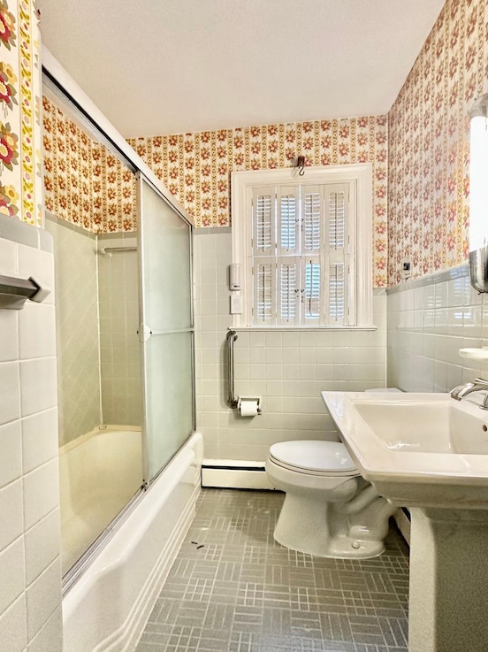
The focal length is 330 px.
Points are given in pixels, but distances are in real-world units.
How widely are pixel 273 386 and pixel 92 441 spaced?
4.03 feet

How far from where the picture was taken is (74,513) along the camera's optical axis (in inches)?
65.6

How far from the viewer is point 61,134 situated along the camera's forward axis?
207cm

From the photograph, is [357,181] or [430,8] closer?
[430,8]

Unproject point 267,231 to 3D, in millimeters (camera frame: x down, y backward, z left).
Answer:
(-653, -2312, -163)

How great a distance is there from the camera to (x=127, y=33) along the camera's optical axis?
5.08ft

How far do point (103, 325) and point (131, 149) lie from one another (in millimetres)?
1242

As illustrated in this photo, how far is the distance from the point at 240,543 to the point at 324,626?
561mm

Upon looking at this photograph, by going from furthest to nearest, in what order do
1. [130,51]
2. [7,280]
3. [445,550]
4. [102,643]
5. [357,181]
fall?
[357,181] → [130,51] → [102,643] → [445,550] → [7,280]

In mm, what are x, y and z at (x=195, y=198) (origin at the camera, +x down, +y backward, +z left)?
(-895, -2363, 339)

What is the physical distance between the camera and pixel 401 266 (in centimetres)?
193

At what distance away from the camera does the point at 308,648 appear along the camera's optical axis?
3.68 ft

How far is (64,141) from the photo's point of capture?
2099mm

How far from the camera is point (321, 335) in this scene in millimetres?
2233

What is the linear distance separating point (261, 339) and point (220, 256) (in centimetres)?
65

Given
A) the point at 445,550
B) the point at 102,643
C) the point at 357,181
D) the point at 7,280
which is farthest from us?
the point at 357,181

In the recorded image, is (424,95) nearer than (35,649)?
No

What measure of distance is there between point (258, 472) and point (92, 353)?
1382mm

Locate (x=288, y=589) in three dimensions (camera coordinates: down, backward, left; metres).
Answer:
(1.11, -1.37, -0.19)

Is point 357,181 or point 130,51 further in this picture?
point 357,181

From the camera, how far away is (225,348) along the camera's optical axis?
2316mm

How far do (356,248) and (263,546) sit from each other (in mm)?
1849

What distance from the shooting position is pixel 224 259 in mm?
2329
